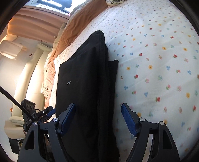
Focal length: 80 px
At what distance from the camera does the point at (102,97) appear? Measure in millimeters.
118

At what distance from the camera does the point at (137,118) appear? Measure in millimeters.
72

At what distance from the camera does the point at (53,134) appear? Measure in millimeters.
45

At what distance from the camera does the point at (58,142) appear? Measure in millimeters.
39

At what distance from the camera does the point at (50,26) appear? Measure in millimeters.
1043

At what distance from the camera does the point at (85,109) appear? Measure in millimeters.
112

